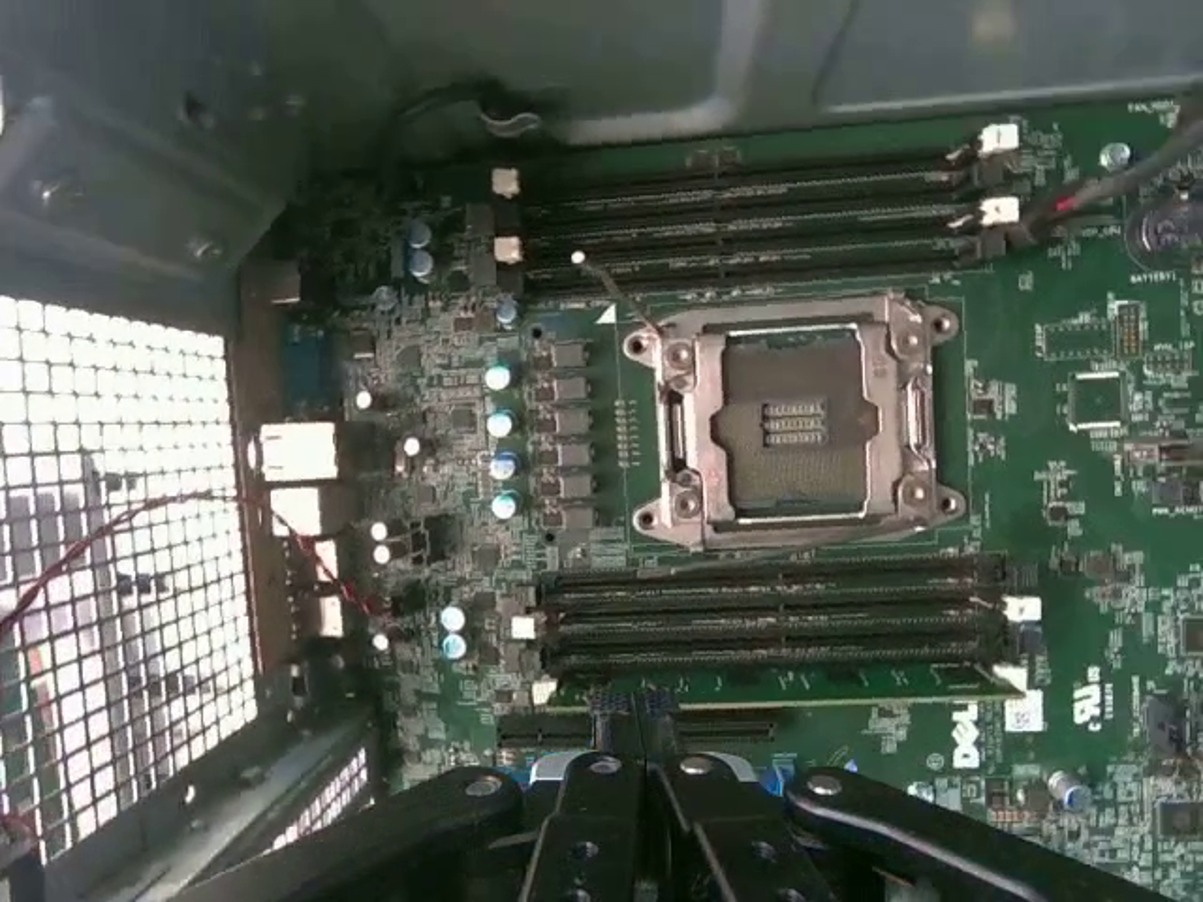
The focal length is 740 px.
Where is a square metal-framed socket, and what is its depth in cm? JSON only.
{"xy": [801, 425], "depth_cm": 23.1}
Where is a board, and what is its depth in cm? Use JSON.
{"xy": [1091, 468], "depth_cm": 22.5}
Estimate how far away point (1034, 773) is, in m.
0.232
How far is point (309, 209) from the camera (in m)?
0.246
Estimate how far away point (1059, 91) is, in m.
0.217
